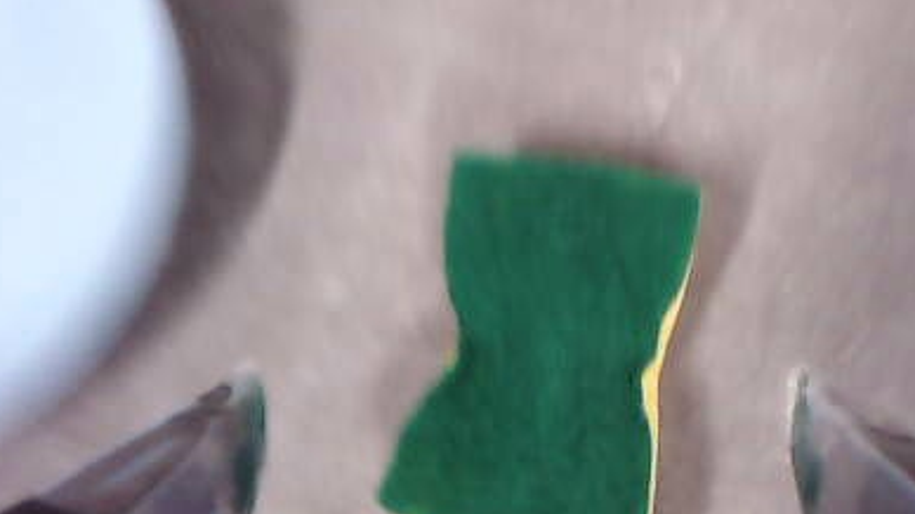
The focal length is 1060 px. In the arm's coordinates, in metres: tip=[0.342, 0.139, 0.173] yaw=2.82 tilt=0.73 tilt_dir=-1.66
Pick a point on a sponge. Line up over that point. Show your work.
Sponge: at (529, 451)
Where the gripper would land: (632, 479)
Gap right in the image ≈ -0.024 m
Gap up in the image ≈ 0.006 m
Image right, in the arm's axes = (cos(yaw), sin(yaw)) = (cos(2.82), sin(2.82)) = (-0.949, 0.316)
Image up, in the arm's axes = (-sin(yaw), cos(yaw)) = (-0.316, -0.949)
Move = gap right × image right + gap up × image up = -0.024 × (-0.949, 0.316) + 0.006 × (-0.316, -0.949) = (0.021, -0.013) m
Goal = tip + move = (0.342, 0.139) + (0.021, -0.013) = (0.363, 0.126) m
Length of the move = √(0.021² + (-0.013)²) = 0.025 m
Lined up already (within 0.02 m)? 0.025 ≥ 0.02, so no
